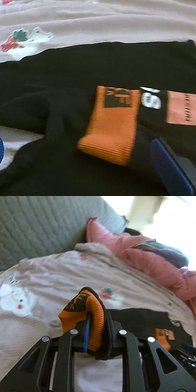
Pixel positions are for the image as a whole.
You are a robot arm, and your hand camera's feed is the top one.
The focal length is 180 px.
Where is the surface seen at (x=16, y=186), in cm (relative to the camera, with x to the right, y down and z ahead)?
(-7.4, 8.4, 14.4)

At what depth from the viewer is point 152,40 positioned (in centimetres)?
28.1

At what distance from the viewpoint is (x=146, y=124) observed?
184mm

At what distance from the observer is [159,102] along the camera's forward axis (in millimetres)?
198

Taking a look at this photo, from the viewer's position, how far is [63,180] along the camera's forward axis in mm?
154

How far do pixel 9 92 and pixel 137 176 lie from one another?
0.18m

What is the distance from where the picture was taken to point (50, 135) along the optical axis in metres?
0.18

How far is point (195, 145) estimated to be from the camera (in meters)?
0.16

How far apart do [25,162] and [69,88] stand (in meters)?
0.10

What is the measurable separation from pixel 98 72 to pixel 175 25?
187mm

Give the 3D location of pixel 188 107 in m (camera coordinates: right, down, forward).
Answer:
(0.106, 0.012, 0.194)

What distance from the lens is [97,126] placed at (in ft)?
0.62

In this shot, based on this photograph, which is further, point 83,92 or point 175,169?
point 83,92

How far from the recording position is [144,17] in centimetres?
31.5

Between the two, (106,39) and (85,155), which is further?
(106,39)

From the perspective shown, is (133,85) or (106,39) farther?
(106,39)

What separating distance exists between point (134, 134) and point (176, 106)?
65 millimetres
